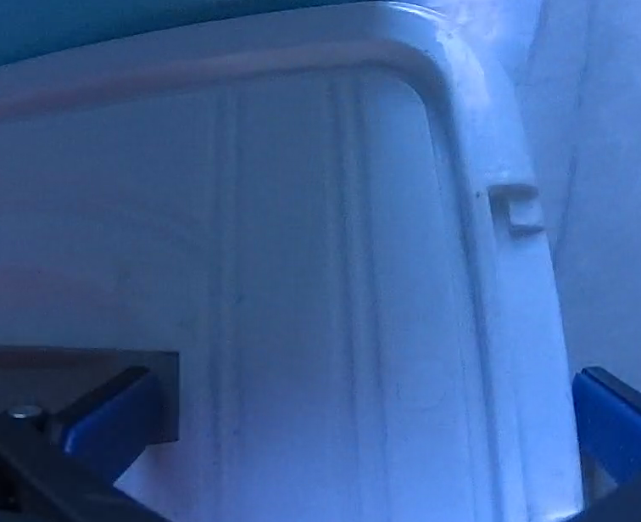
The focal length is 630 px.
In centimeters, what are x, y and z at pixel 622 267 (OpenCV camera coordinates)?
(8.5, 0.3, 16.5)

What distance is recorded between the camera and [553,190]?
176 millimetres

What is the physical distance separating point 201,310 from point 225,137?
0.05 m

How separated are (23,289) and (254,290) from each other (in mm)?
76

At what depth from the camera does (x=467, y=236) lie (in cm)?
15.1

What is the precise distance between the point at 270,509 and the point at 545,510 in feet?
0.20

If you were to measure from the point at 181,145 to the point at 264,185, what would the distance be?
31 mm

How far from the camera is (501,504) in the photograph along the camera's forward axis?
126 millimetres

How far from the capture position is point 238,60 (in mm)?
189

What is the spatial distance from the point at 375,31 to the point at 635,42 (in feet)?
0.30

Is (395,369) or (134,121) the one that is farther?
(134,121)

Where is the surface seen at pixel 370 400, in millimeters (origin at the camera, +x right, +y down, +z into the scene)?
(11, 31, 141)

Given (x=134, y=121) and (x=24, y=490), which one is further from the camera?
(x=134, y=121)

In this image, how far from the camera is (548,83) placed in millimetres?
190

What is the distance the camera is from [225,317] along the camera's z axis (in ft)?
0.53

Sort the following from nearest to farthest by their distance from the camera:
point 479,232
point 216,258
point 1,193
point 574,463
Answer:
point 574,463
point 479,232
point 216,258
point 1,193

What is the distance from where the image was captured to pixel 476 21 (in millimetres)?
204

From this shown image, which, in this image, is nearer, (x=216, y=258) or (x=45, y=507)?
(x=45, y=507)

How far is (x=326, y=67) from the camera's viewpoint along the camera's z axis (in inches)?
7.37

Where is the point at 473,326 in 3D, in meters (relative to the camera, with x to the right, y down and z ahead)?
(0.035, 0.015, 0.143)

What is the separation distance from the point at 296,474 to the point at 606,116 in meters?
0.14

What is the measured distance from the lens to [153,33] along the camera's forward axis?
0.655ft

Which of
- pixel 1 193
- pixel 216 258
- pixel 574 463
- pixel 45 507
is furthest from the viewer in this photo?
pixel 1 193
